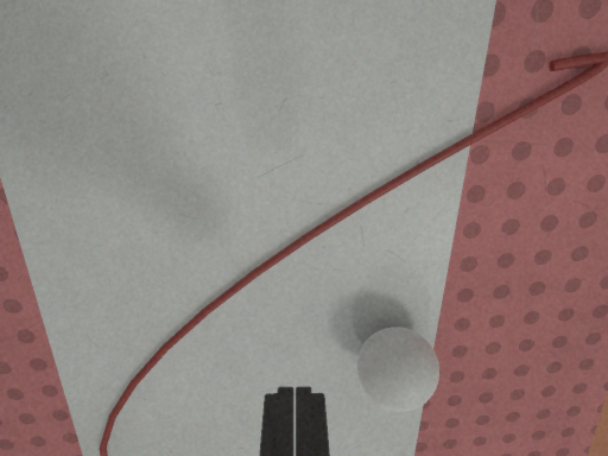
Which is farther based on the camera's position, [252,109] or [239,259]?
[239,259]

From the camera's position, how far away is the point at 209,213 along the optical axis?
0.202 meters

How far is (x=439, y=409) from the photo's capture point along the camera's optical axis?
0.266 meters

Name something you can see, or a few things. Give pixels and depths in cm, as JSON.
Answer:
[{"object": "ball", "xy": [398, 368], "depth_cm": 20.4}]

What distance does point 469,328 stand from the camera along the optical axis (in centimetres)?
24.0

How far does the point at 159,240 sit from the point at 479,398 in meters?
0.202

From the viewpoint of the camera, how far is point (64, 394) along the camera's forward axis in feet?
0.803

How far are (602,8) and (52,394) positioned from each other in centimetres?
31.5

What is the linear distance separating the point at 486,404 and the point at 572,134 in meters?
0.161

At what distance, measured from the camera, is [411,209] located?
207 mm

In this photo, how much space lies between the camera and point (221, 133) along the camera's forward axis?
0.187 metres

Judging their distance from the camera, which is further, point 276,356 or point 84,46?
point 276,356

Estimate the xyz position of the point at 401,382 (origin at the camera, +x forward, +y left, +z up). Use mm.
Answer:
(203, -44, -70)

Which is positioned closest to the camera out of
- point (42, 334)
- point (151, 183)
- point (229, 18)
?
point (229, 18)

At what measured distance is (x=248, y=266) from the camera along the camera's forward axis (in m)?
0.216

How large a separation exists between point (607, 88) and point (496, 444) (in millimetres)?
216

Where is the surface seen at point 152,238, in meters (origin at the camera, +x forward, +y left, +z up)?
(0.206, 0.069, -0.005)

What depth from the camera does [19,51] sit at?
6.66 inches
